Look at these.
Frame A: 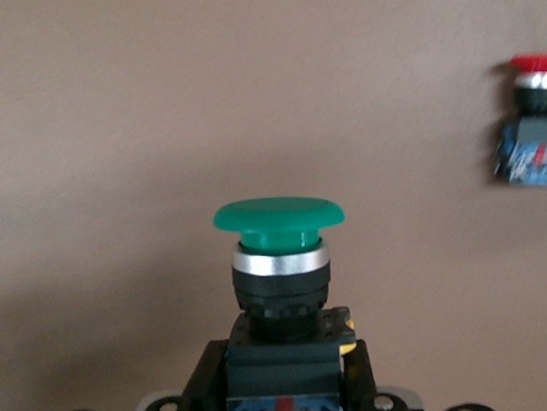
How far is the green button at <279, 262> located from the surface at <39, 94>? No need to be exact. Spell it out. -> Twenty-five centimetres
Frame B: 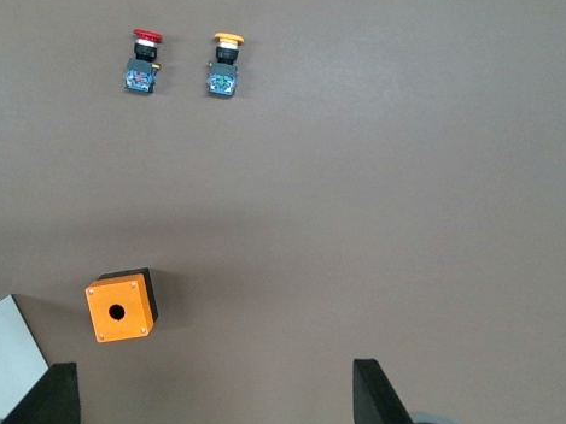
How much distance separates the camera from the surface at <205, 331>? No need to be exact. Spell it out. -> Sixty-eight centimetres
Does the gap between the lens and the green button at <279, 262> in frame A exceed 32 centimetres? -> No
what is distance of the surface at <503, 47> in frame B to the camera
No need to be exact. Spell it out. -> Sixty-three centimetres
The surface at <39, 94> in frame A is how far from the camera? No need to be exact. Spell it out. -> Thirty-two centimetres
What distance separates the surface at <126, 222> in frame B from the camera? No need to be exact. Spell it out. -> Sixty-five centimetres
